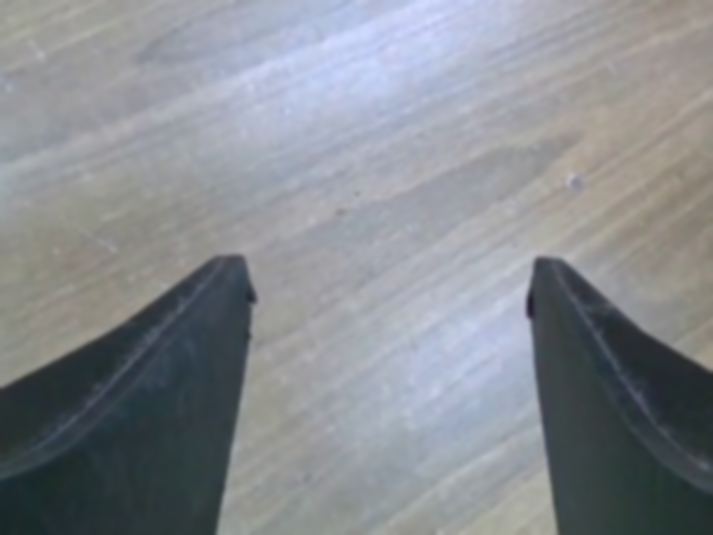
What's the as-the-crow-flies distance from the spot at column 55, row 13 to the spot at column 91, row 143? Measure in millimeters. 39
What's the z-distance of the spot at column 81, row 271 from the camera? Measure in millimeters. 271
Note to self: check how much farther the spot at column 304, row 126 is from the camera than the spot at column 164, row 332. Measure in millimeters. 179
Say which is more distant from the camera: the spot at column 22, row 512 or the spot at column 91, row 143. spot at column 91, row 143
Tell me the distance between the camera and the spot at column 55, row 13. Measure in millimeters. 266
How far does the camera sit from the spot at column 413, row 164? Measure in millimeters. 303
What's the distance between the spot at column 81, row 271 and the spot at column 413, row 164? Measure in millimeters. 107
